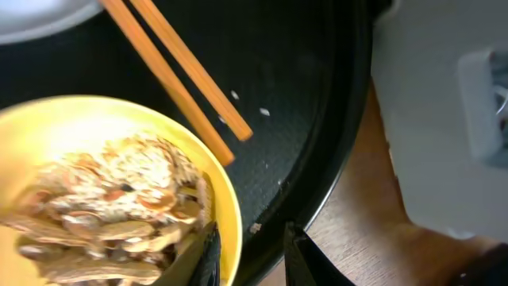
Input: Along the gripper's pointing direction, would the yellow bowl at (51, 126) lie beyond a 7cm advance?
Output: No.
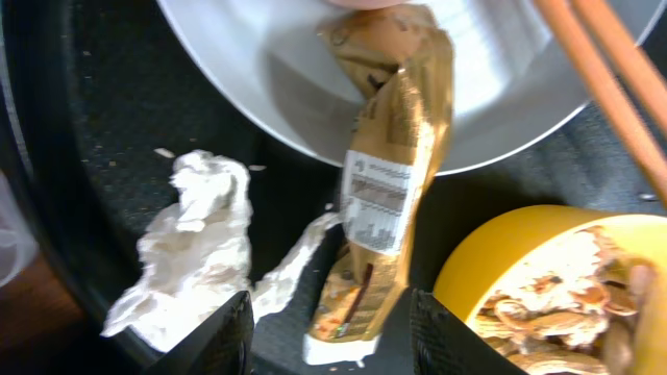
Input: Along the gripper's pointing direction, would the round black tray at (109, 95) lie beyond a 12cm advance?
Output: No.
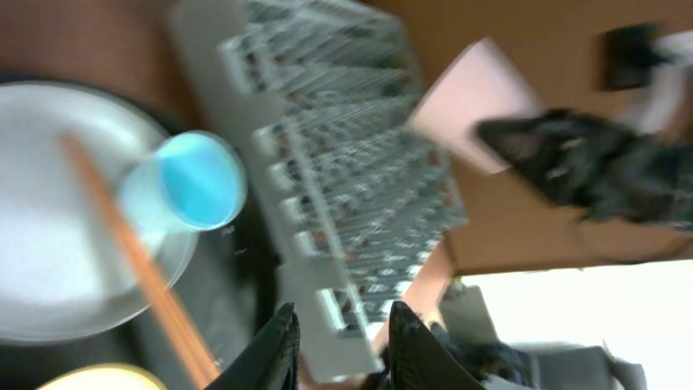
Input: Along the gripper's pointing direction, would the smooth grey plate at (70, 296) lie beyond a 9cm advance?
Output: Yes.
